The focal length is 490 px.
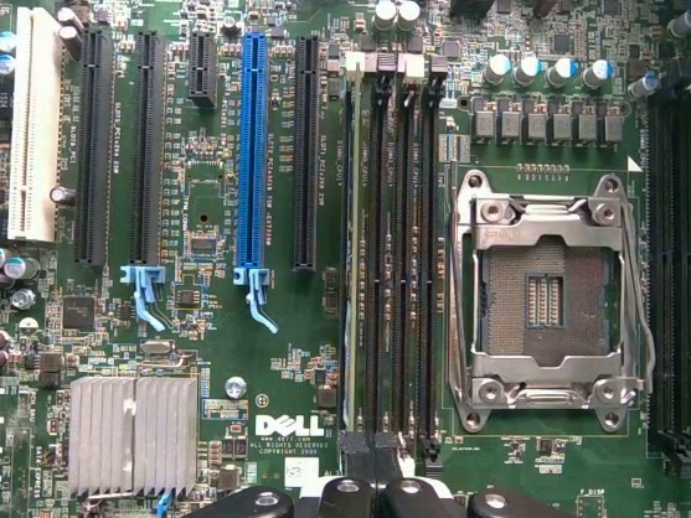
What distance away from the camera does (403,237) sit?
19.6 centimetres

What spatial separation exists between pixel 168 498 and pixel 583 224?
0.19 metres

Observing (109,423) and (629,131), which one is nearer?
(109,423)

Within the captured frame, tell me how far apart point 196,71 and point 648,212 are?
0.19 m

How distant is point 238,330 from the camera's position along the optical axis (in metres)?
0.19

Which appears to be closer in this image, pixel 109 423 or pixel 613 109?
pixel 109 423

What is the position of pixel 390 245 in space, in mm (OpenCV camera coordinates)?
(18, -5, 196)

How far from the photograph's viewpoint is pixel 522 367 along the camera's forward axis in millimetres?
191

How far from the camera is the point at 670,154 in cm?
20.3

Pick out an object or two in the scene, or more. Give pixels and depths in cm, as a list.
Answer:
- motherboard (272,372): 19.3 cm
- CPU socket (545,291): 19.6 cm

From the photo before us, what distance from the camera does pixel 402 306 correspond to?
194mm

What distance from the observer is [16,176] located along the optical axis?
0.586 feet

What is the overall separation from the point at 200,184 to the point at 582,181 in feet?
0.51

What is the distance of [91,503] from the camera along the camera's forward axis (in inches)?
7.24

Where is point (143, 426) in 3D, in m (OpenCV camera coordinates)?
(-0.076, 0.063, 0.182)

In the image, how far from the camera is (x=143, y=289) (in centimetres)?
18.1

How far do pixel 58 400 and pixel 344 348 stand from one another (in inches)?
4.48
